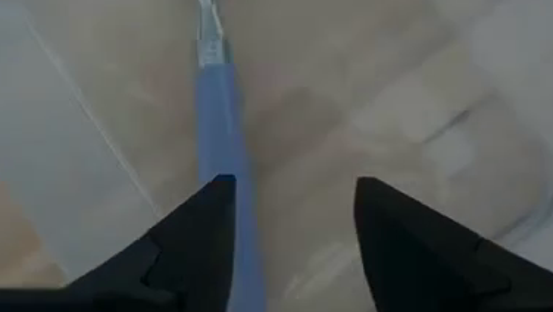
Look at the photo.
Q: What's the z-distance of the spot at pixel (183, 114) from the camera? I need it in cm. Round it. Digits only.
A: 16
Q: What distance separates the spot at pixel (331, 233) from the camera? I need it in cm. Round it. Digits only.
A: 16
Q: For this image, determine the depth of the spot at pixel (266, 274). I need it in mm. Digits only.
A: 160
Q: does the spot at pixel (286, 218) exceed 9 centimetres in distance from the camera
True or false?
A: True.
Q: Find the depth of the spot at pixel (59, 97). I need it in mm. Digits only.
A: 158
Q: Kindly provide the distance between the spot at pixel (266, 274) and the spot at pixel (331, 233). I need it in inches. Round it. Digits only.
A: 1
